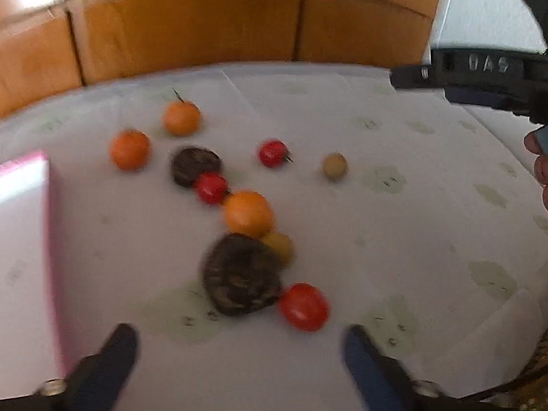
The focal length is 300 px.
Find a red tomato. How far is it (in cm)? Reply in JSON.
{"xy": [305, 307], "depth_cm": 16.5}
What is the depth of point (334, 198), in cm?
25.2
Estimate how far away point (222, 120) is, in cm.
32.0
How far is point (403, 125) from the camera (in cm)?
35.9
